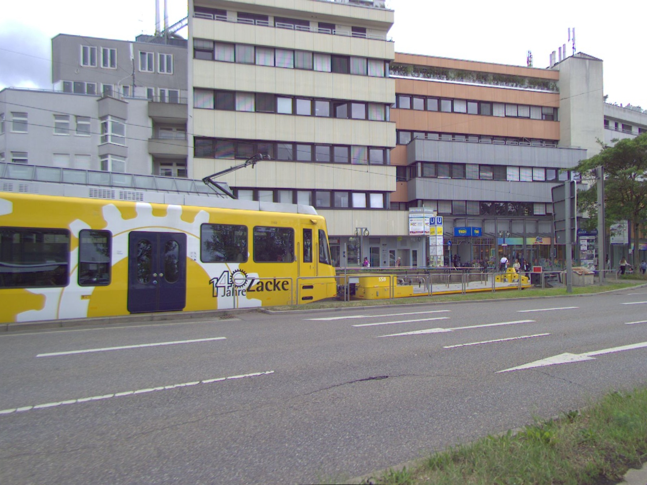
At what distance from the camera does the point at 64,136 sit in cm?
3167

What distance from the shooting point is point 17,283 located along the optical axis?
486 inches

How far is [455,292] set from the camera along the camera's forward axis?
55.1 ft

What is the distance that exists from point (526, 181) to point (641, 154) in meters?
12.5

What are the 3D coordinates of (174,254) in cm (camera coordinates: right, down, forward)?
(-441, 33, 1213)

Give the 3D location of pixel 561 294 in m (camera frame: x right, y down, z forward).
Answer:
(10.72, 2.27, 17.33)

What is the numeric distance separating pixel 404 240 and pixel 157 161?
2277 cm

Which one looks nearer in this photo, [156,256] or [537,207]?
[156,256]

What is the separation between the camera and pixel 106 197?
1139cm

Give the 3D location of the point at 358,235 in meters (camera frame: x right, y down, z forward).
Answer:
(2.97, -0.54, 32.82)

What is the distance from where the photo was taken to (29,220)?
10489 millimetres

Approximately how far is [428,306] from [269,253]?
6.50m

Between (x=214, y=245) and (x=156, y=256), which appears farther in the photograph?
(x=214, y=245)

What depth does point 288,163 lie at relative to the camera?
33.6 m

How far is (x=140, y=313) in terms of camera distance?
11.0 metres

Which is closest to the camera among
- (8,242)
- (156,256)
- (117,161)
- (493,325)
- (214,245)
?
(493,325)

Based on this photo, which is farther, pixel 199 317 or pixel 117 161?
pixel 117 161

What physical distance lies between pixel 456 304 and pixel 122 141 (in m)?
29.4

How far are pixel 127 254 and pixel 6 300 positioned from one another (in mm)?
2800

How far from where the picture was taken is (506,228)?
42.3 metres

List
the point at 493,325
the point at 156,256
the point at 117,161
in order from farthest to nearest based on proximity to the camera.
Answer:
the point at 117,161, the point at 156,256, the point at 493,325

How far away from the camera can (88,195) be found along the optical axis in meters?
11.2

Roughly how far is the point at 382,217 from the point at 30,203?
1086 inches
